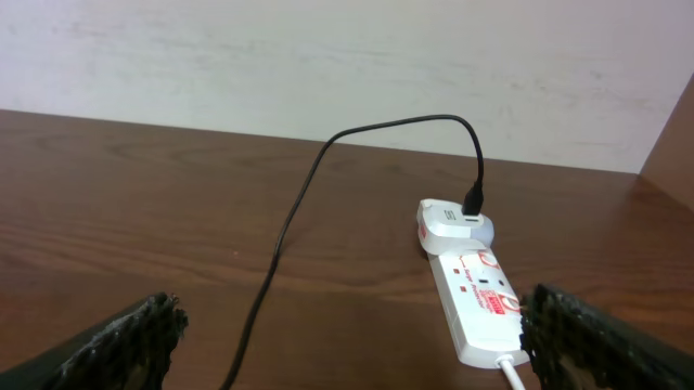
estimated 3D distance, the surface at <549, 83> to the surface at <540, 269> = 35.6 cm.
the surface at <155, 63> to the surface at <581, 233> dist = 66.8 cm.
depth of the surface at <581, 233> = 43.5 cm.
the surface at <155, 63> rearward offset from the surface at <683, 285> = 19.0 cm.
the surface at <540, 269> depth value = 36.9 cm.
